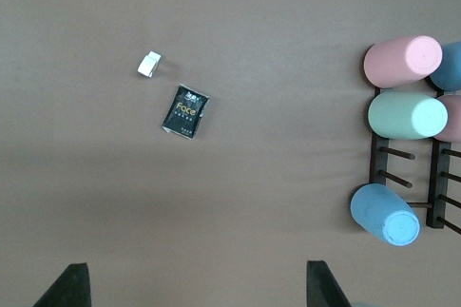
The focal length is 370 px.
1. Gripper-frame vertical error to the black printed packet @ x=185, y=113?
1.7in up
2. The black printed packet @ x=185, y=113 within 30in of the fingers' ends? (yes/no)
yes
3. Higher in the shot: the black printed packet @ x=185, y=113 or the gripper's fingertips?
the black printed packet @ x=185, y=113
